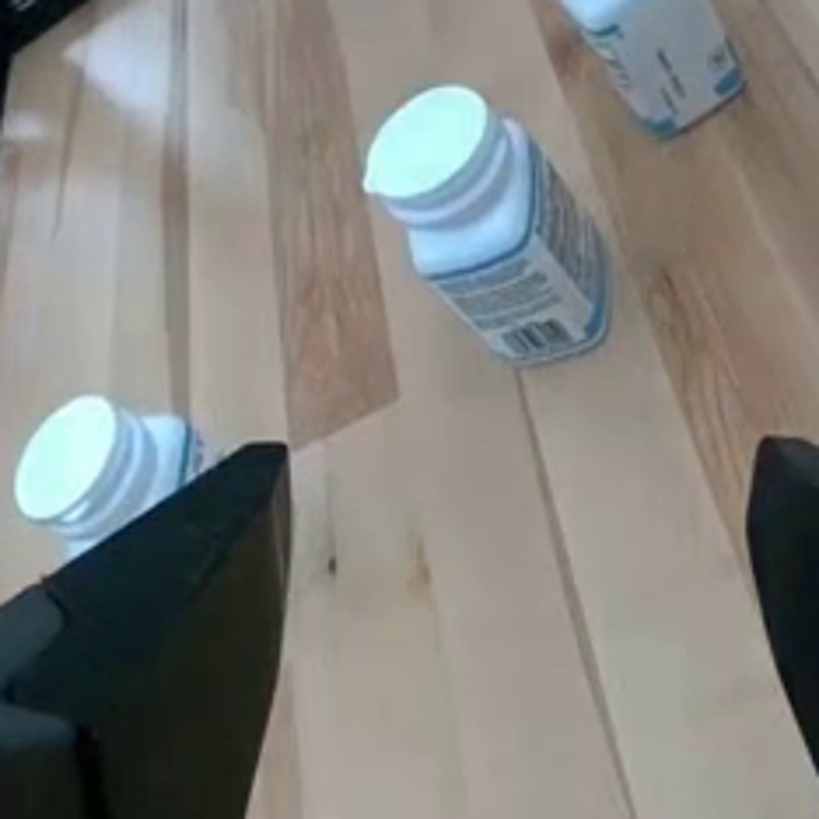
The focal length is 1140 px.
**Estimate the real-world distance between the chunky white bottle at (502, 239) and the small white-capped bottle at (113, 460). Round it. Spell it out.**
Thirteen centimetres.

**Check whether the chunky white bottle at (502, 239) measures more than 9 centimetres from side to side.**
No.

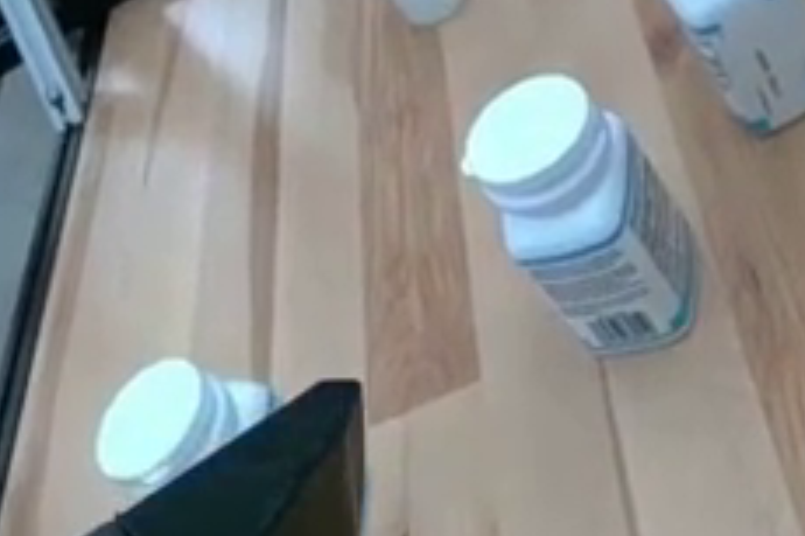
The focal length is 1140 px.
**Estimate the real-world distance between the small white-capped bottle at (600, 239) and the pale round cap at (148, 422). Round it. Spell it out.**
Fourteen centimetres.

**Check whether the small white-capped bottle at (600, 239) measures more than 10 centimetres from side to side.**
No.

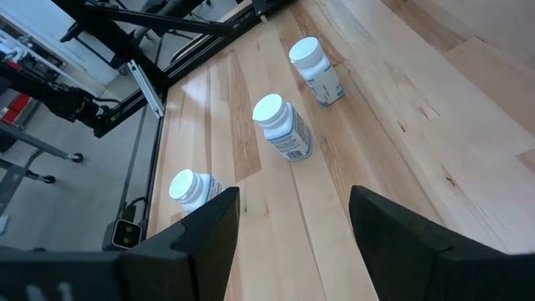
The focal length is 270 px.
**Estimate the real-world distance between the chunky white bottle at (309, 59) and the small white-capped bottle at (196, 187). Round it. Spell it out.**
Twenty-one centimetres.

